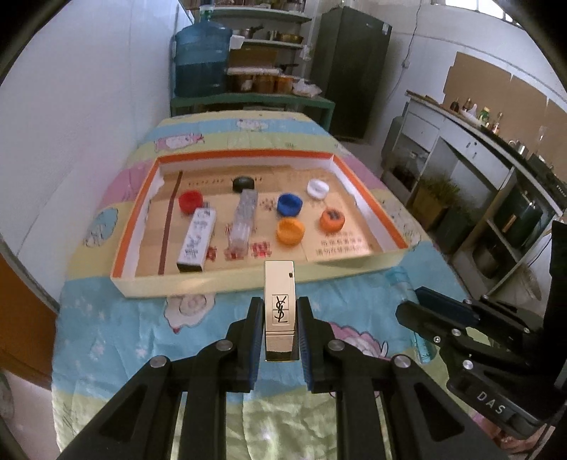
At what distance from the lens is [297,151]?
1.102ft

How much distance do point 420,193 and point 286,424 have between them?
1.424 metres

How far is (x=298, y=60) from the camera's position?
1521 mm

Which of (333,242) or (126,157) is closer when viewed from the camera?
(333,242)

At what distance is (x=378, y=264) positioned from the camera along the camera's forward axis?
21.4cm

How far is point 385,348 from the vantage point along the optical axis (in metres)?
0.165

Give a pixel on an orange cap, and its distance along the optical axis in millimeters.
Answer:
(290, 231), 238 millimeters

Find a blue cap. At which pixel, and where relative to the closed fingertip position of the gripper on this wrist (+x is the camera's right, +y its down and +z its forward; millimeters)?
(290, 204), offset (12, -86, 134)

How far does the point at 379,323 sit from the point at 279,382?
108mm

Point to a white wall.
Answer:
(89, 124)

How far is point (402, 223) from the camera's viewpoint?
0.294 m

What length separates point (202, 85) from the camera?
742mm

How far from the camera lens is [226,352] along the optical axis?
0.075 metres

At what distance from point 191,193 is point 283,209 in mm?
114

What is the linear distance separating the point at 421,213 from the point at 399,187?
0.273 metres

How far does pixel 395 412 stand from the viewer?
0.047 metres

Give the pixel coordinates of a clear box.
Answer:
(244, 221)

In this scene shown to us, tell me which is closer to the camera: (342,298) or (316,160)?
(342,298)

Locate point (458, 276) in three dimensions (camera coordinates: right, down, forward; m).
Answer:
(1.028, 0.175, 0.932)

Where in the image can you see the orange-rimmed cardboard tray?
(213,283)

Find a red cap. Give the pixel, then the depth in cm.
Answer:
(191, 201), 23.6 cm

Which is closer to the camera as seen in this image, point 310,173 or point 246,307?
point 246,307

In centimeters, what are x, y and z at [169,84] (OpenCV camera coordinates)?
(-49.2, -72.2, 66.8)
